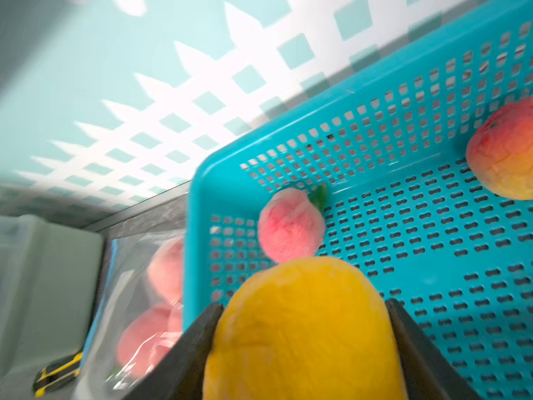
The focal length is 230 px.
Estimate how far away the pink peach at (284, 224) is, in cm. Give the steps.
True span ≈ 6.4 cm
Endpoints: (258, 228), (324, 220)
Span in pixels = √((324 - 258)² + (228 - 220)²) = 66 px
Distance = focal length × true span / span in pixels = 230 × 6.4 / 66 = 22.3 cm
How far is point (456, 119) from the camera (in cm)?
20.0
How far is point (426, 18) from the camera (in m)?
0.232
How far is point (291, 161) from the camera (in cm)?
22.5
